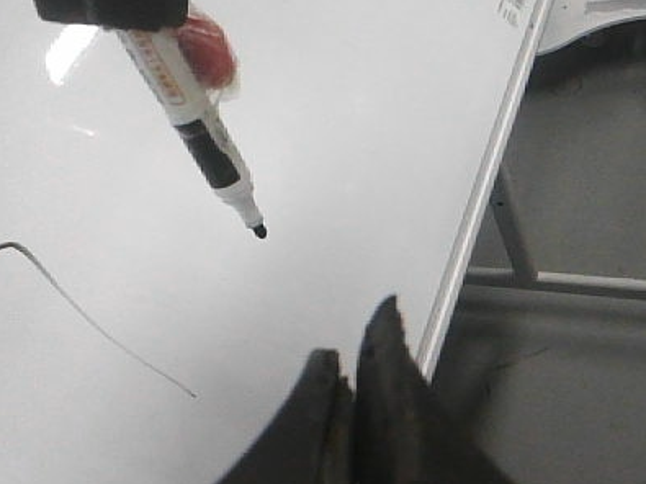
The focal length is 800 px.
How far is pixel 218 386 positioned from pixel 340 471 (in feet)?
1.267

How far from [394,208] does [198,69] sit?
1.120 ft

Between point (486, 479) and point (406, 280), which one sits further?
point (406, 280)

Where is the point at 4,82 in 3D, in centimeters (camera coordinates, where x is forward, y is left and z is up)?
(46.1, 17.9, 9.0)

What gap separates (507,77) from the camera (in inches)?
29.37

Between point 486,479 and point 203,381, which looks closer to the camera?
point 486,479

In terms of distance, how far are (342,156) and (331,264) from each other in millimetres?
79

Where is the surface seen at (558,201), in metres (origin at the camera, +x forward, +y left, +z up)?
(1.610, -0.479, 0.081)

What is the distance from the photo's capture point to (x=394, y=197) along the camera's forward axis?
572 millimetres

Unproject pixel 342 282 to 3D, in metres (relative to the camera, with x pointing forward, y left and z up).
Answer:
(0.530, -0.013, -0.026)

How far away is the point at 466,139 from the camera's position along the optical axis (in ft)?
2.147

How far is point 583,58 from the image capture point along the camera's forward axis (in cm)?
189.5

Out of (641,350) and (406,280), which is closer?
(406,280)

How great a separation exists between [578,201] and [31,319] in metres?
1.341

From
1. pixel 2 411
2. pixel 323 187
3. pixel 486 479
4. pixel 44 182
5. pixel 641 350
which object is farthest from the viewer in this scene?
pixel 641 350

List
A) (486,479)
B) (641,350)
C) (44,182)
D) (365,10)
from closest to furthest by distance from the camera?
(486,479) → (44,182) → (365,10) → (641,350)

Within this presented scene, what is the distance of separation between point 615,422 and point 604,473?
8.7cm

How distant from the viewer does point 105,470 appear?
0.433 m

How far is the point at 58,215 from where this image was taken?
45.7 centimetres

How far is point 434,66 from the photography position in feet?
2.118

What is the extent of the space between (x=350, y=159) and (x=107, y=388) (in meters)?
0.223

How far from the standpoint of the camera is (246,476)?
8.6 cm

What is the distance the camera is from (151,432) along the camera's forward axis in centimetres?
44.9
